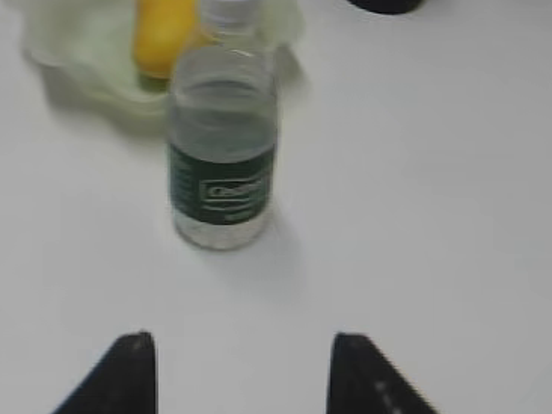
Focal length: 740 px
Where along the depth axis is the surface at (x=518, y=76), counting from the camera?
Approximately 598 mm.
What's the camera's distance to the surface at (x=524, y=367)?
Roughly 418 mm.
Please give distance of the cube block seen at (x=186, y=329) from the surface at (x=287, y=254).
I can't tell, because I don't see any cube block.
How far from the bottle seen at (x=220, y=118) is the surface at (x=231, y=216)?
It comes to 72 mm.
